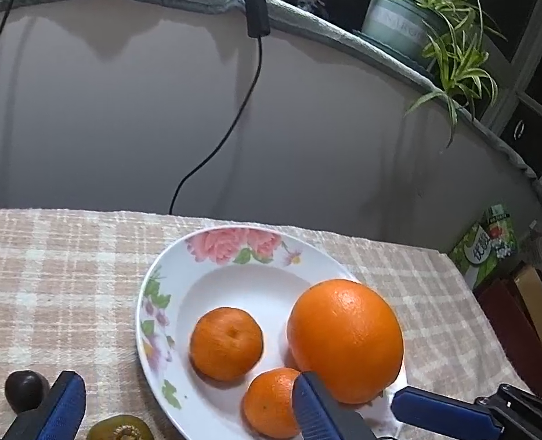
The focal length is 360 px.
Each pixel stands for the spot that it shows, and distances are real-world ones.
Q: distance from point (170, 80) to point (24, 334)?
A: 0.297 m
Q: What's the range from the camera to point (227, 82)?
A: 0.383 m
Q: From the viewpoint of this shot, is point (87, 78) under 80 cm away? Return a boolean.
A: true
